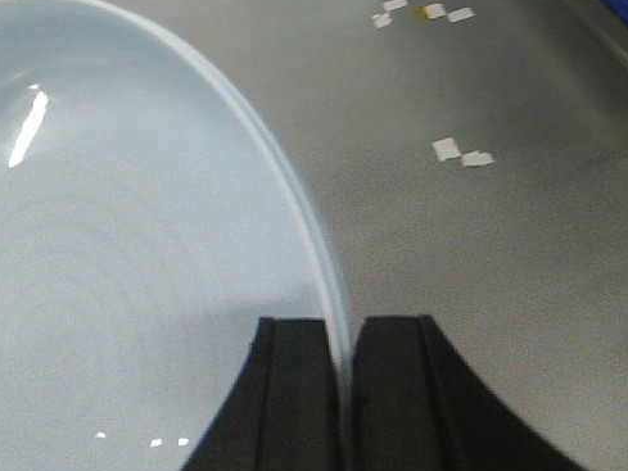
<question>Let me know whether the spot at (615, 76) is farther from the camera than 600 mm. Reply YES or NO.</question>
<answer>YES.</answer>
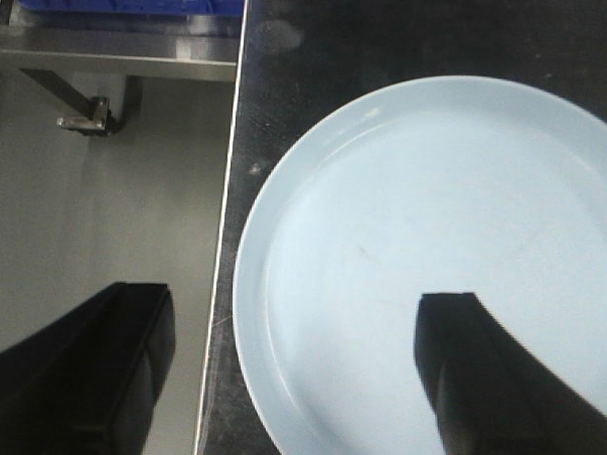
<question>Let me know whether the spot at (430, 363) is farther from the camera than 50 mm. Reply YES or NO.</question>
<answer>YES.</answer>
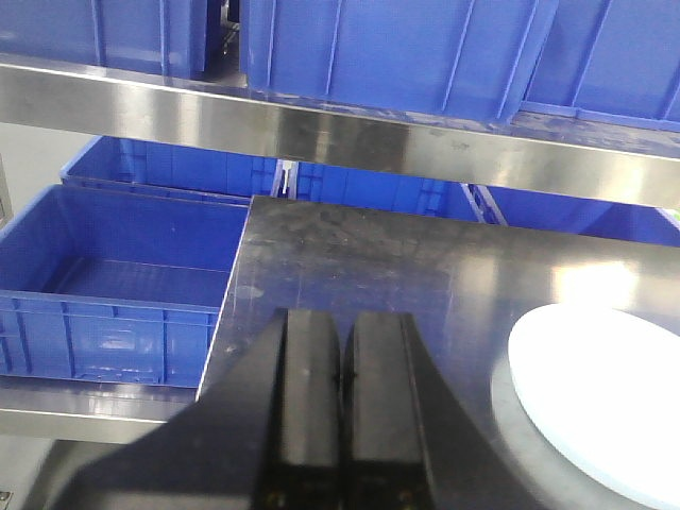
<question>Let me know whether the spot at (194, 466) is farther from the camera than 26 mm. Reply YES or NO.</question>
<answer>YES.</answer>
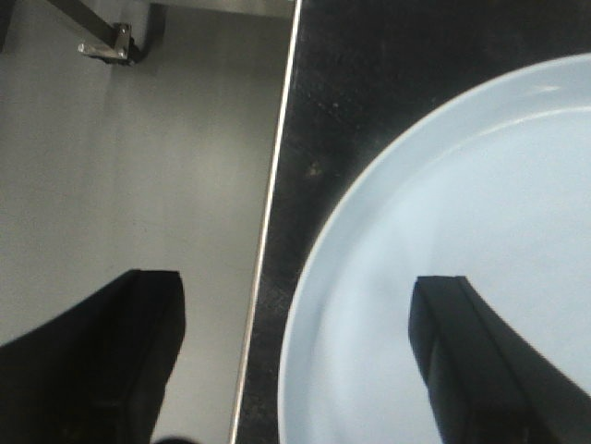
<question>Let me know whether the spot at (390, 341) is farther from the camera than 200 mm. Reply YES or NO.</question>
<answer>NO.</answer>
